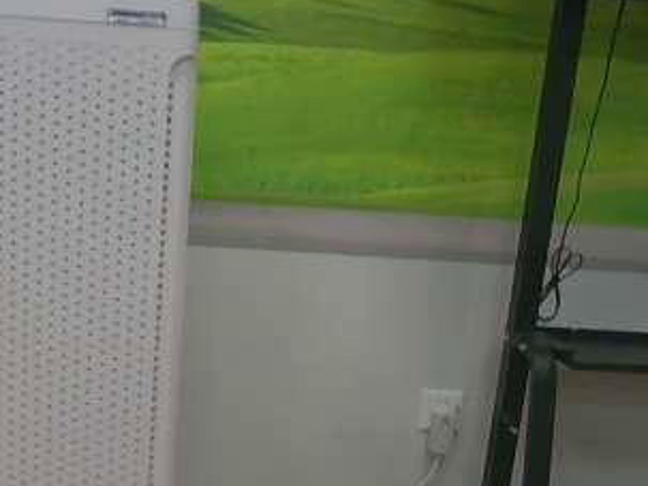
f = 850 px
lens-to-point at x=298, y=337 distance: 1.65 m
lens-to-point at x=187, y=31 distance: 1.02 m
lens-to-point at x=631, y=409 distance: 1.74 m
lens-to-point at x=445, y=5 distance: 1.60 m
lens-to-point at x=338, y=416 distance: 1.68 m
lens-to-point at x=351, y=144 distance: 1.61 m
